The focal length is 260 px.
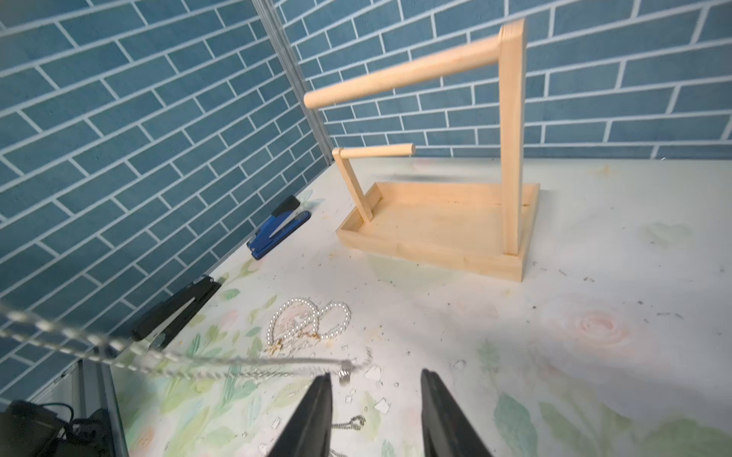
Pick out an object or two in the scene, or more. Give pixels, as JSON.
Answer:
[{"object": "pearl string", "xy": [307, 319]}]

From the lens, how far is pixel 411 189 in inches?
20.29

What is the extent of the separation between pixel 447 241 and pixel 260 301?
1.135 ft

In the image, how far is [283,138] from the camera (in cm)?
77.3

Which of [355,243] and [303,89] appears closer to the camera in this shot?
[355,243]

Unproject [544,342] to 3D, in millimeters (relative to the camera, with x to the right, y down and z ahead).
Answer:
(185, 104, 272)

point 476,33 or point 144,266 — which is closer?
point 476,33

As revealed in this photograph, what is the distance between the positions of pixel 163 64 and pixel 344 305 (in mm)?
610

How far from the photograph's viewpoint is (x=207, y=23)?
1.918 ft

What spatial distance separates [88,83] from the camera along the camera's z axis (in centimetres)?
47.1

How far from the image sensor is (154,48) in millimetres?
526

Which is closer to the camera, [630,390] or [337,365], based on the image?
[630,390]

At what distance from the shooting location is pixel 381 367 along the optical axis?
310mm

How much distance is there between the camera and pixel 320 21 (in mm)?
610

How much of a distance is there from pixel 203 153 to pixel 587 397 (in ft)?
2.59

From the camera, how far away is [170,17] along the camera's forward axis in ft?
1.76

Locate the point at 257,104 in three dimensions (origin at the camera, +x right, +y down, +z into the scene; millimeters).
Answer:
(-306, -338, 699)

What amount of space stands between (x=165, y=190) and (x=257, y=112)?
29.6 cm
